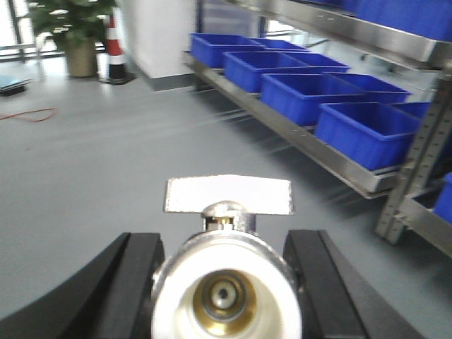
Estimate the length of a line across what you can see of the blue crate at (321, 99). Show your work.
True size: about 53.5 cm
Opposite edges: (260, 98), (358, 101)
Size in the image = sqrt((358 - 260)^2 + (101 - 98)^2) = 98 px
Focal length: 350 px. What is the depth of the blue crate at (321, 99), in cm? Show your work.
Distance = focal length * true size / size in the image = 350 * 53.5 / 98 = 191.1 cm
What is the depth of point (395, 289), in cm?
136.3
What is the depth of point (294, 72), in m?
2.235
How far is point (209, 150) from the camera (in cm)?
221.2
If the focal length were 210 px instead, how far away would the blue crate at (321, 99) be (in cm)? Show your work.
Distance = focal length * true size / size in the image = 210 * 53.5 / 98 = 114.6 cm
